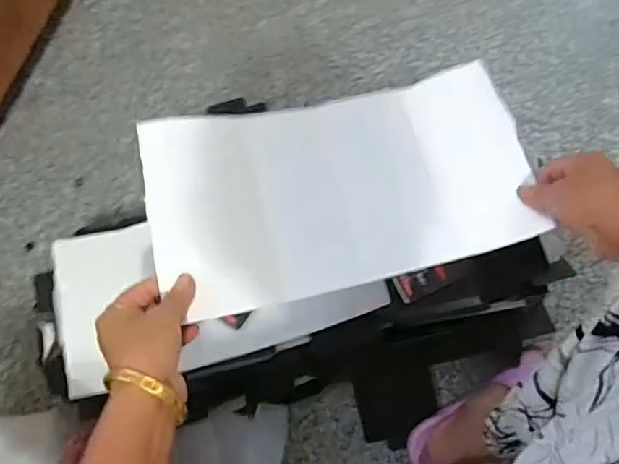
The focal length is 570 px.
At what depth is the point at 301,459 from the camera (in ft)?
2.266

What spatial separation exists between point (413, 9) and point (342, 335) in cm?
53.4

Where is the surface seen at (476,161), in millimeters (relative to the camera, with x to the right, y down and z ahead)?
(156, -66, 529)

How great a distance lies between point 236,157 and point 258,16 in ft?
1.610

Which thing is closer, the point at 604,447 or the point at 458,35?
the point at 604,447

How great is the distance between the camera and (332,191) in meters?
0.530

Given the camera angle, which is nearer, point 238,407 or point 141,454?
point 141,454

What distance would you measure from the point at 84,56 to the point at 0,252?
0.328m

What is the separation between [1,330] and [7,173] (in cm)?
23.4

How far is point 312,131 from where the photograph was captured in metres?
0.528

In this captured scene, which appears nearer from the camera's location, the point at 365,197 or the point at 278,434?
the point at 365,197

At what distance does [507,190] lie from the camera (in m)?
0.516

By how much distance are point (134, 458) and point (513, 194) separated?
377 millimetres

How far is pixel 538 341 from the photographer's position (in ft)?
2.291

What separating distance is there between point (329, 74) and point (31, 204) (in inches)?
18.85

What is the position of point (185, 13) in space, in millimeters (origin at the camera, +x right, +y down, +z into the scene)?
(-199, -351, 911)

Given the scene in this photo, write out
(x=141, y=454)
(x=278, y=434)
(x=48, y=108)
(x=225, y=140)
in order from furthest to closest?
1. (x=48, y=108)
2. (x=278, y=434)
3. (x=225, y=140)
4. (x=141, y=454)

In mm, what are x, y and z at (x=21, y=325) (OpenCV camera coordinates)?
(-386, 125, 761)

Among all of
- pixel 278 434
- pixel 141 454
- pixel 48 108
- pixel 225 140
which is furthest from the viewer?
pixel 48 108

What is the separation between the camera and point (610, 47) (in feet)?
2.823

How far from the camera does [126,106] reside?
0.859 meters

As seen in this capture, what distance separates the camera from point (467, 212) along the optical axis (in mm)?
523

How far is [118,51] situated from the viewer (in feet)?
2.931
